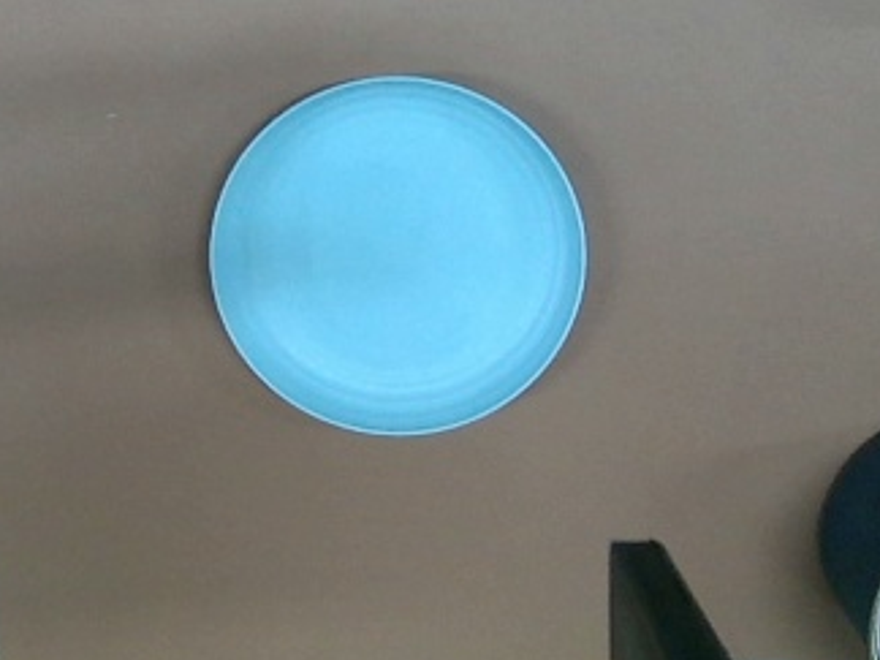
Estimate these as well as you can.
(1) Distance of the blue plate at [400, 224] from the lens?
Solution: 57.6 cm
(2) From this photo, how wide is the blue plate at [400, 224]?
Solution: 20.2 cm
